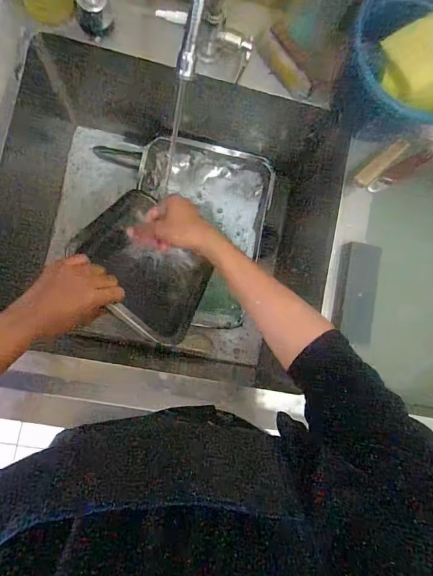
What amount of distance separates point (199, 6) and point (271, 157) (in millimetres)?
517

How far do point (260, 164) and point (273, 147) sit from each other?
1.81 inches

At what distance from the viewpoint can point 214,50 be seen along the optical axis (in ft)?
1.848

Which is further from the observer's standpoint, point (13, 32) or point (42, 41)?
point (42, 41)

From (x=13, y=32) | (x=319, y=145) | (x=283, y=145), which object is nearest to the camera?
(x=13, y=32)

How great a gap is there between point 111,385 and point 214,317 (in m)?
0.345

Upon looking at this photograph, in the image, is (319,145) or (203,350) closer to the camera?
(319,145)

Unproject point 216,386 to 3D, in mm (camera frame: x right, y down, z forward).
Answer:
(0, 145, 564)

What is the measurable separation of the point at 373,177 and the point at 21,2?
0.560 metres

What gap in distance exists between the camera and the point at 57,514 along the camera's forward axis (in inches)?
12.86

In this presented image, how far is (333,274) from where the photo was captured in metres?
0.593

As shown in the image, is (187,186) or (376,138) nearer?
(376,138)

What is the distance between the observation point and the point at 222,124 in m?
0.812

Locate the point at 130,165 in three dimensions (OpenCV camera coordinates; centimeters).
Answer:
(-19.1, -27.3, 84.9)

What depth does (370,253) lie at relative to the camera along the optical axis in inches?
22.32

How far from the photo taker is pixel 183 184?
2.777ft

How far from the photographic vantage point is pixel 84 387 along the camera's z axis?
53.3cm

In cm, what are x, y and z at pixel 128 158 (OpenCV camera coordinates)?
(-19.4, -28.6, 84.5)

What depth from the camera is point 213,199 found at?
33.67 inches

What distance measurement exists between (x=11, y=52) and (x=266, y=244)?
1.876 feet

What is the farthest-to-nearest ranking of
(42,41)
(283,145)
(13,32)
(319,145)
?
(283,145), (319,145), (42,41), (13,32)

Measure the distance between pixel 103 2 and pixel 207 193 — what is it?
1.312ft

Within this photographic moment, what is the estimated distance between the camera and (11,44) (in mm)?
530
